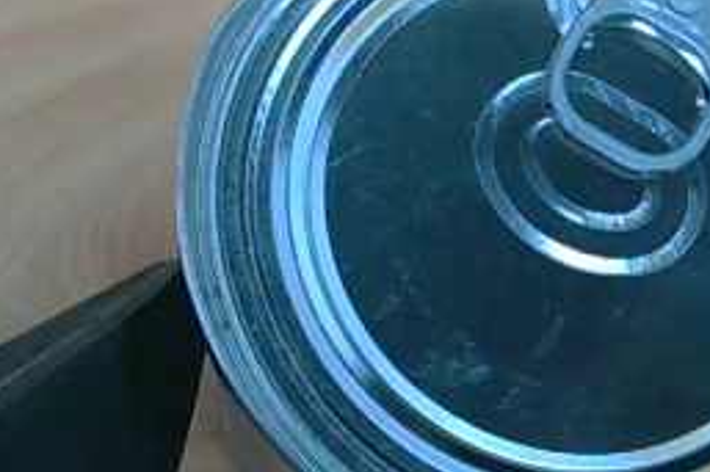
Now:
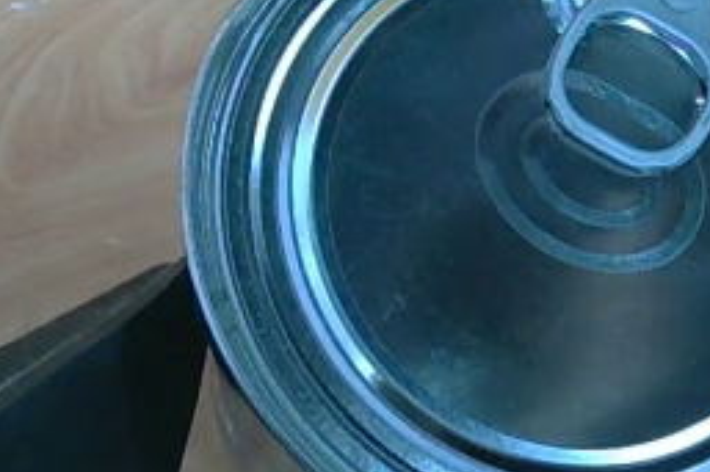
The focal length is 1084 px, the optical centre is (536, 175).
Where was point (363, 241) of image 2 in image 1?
moved
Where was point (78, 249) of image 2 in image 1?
hidden
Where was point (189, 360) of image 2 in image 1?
on the gripper
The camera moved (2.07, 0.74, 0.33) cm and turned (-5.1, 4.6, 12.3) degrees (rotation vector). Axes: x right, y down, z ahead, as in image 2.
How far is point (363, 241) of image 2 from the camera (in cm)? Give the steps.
Same point in image 1: it moved, so can't triangulate
Depth by eye ~ 11.0 cm
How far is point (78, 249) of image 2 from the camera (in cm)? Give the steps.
Same point in image 1: hidden, so can't triangulate
Depth by eye ~ 20.6 cm
